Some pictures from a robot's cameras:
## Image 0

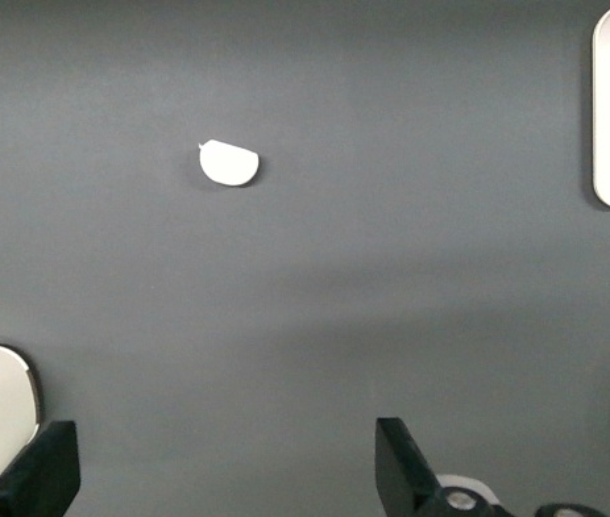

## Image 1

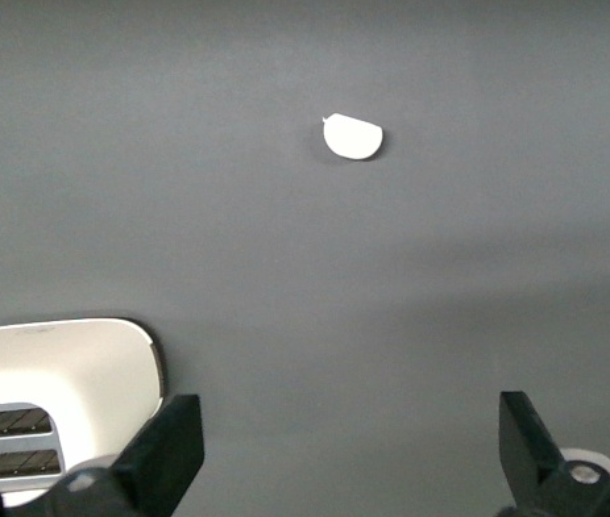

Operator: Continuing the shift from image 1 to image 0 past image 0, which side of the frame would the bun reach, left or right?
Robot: Left.
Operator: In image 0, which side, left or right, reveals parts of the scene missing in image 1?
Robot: Right.
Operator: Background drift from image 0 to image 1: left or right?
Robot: Right.
